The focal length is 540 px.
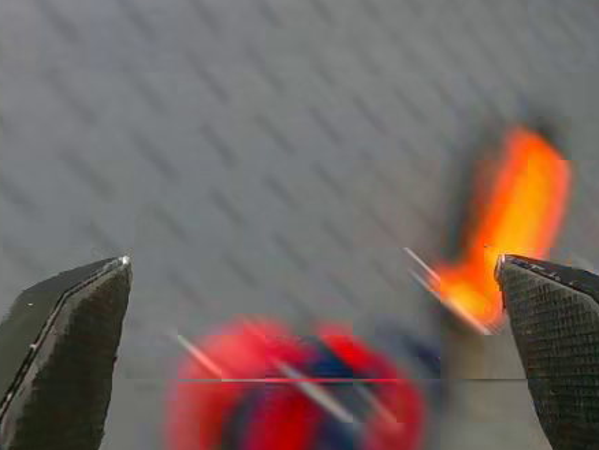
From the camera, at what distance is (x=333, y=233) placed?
0.284 m

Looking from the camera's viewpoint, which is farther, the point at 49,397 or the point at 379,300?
the point at 379,300

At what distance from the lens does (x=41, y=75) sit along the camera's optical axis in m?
0.198

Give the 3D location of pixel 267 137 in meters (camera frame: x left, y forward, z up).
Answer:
(0.016, 0.254, 0.041)

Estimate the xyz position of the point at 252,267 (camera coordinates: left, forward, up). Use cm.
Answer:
(2.4, 26.1, -2.1)

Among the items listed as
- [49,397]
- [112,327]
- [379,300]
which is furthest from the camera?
[379,300]

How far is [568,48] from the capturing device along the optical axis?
1.183 feet

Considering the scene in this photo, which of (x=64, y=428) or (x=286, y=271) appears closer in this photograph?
(x=64, y=428)

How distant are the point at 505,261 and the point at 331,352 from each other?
0.196 metres

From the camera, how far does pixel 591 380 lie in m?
0.079

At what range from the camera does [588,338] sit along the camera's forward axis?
0.080 meters

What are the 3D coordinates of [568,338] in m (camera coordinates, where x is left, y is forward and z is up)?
(-0.041, 0.085, -0.018)

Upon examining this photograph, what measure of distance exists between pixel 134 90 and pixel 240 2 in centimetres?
6.2

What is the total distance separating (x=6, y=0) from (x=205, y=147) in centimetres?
9.5

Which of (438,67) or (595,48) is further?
(595,48)

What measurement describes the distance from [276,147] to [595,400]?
0.648 ft

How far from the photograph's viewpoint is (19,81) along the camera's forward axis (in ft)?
0.640

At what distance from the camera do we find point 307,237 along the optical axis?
27.6 cm

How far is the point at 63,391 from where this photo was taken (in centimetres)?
7.1

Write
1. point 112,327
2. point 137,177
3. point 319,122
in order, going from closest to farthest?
point 112,327 → point 137,177 → point 319,122

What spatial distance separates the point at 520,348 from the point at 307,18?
198 millimetres

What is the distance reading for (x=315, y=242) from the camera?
0.279 m

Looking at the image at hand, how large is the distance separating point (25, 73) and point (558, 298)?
0.633 ft
